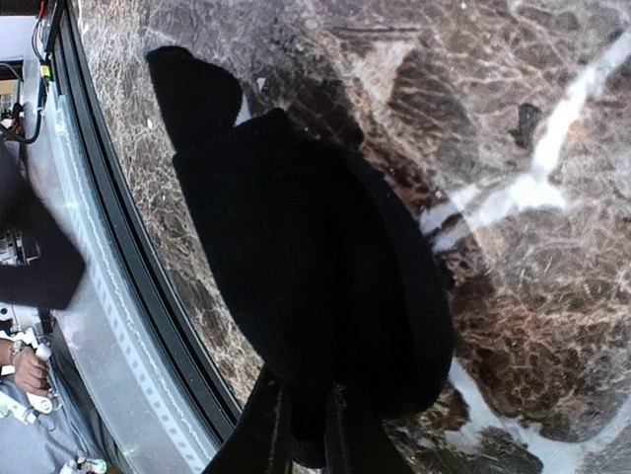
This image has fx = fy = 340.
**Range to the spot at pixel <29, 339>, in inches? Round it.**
26 in

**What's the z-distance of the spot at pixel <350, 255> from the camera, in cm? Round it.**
7 cm

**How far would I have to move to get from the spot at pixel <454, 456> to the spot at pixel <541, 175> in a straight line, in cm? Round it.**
8 cm

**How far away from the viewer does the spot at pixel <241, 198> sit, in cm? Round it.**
6 cm

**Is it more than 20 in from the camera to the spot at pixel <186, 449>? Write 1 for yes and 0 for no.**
0

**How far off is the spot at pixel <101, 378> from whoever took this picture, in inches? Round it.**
13 in

